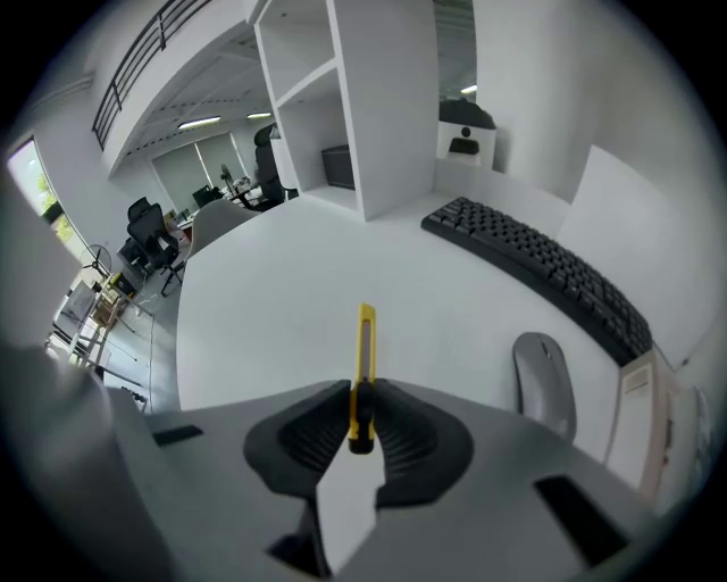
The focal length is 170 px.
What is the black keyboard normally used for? Typing on a computer
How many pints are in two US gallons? 16 US pints
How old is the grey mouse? I can't tell its age from the photo.
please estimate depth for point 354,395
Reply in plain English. Point 354,395 sits 10.1 cm from the camera.
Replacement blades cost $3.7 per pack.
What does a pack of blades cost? $3.7 per pack
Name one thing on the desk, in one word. Keyboard
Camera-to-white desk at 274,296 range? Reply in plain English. The white desk at 274,296 appears at a camera distance of 20.6 cm.
